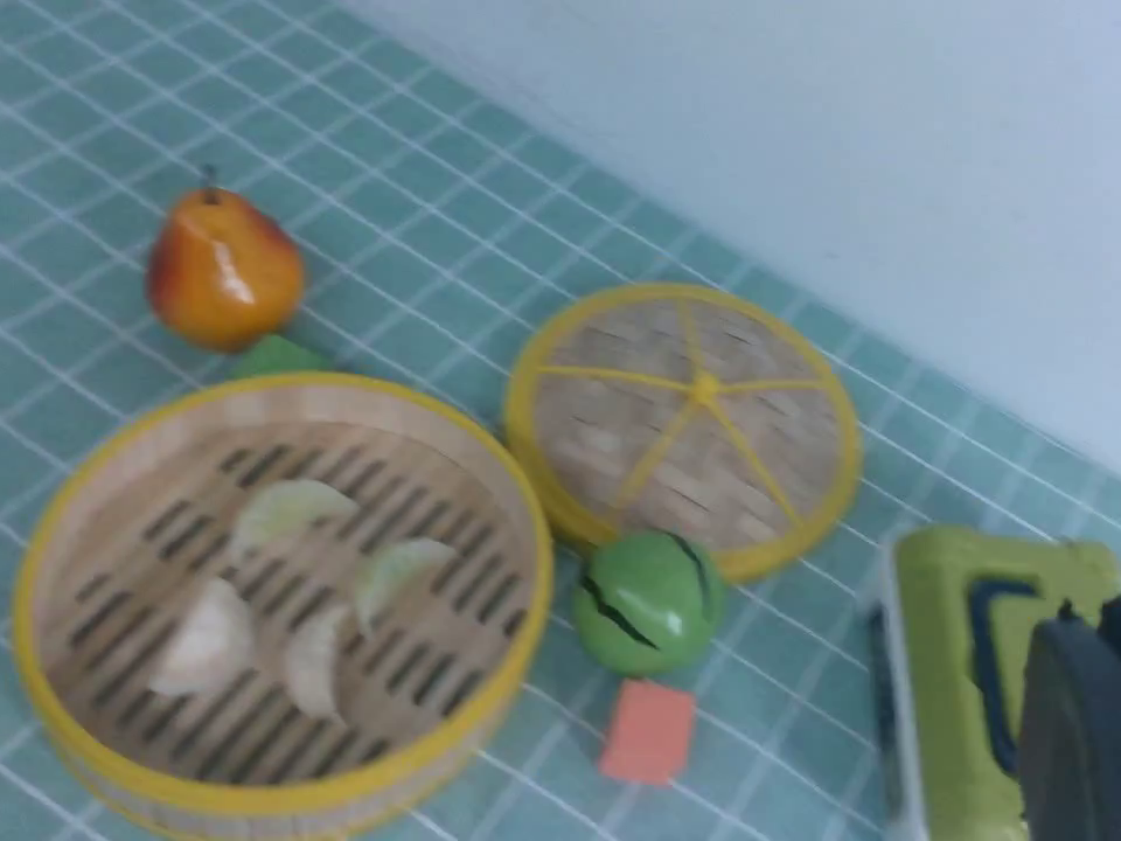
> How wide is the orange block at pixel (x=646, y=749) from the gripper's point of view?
1.4 inches
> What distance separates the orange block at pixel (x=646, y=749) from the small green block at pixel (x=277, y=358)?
10.5 inches
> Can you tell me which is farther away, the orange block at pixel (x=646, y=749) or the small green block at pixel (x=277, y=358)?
The small green block
